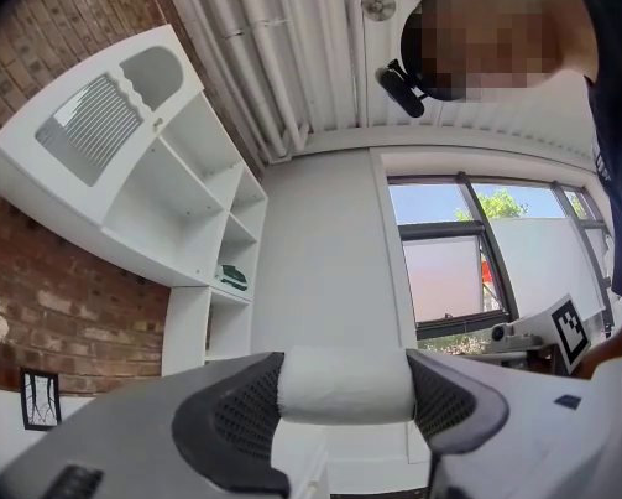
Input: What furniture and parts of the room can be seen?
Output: White shelving cabinet, brick wall, windows, ceiling pipes
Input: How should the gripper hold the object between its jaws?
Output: Grip it gently by its sides so the soft material isn't crushed.
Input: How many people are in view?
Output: One person
Input: Measure the straight-line distance from the point at (254,190) to the white roll seen at (346,386). (Unit: cm)
Output: 118 centimetres
